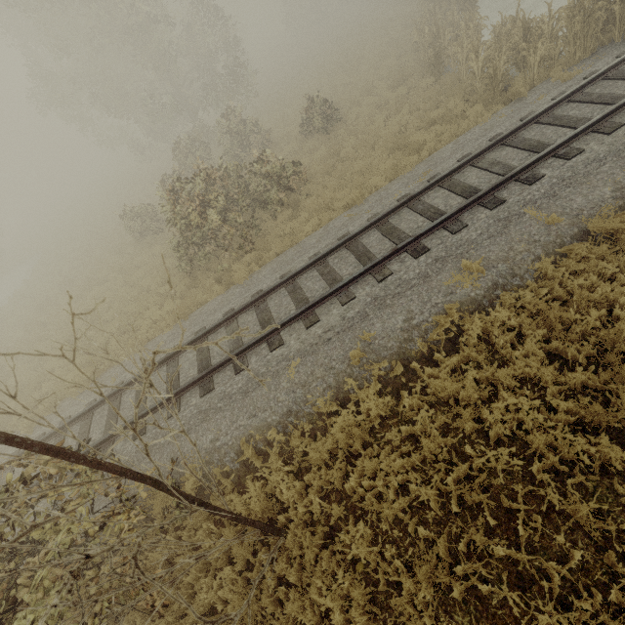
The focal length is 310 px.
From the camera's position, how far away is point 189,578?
18.3 feet

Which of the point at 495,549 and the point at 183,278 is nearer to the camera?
the point at 495,549

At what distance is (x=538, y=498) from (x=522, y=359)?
2.13 m

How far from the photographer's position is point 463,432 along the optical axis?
17.7 feet

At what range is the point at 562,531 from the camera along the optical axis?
13.6 ft

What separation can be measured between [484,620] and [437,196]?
8511 millimetres

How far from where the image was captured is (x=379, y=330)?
6.81m

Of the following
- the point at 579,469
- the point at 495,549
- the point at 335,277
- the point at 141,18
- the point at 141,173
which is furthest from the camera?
the point at 141,173

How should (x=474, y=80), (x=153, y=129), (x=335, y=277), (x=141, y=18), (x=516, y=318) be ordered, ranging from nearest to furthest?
(x=516, y=318), (x=335, y=277), (x=474, y=80), (x=141, y=18), (x=153, y=129)

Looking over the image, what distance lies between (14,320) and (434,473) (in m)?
25.9

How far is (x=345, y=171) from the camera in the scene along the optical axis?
41.2 ft

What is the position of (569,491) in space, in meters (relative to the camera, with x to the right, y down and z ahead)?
(3.59, 2.50, 4.36)

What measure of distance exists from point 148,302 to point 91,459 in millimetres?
11235

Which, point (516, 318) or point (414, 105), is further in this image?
point (414, 105)

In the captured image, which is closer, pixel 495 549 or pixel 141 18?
pixel 495 549

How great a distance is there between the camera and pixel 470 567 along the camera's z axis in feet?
13.9

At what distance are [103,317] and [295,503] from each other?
1233cm

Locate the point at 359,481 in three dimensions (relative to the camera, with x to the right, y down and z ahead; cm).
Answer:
(83, 298, 550)

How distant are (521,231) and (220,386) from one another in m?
7.73

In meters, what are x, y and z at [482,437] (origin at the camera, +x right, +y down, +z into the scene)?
(2.84, 2.09, 5.21)

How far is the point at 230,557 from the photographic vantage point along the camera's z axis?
18.8ft

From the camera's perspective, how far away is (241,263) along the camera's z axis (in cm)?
1172

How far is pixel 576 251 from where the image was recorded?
234 inches
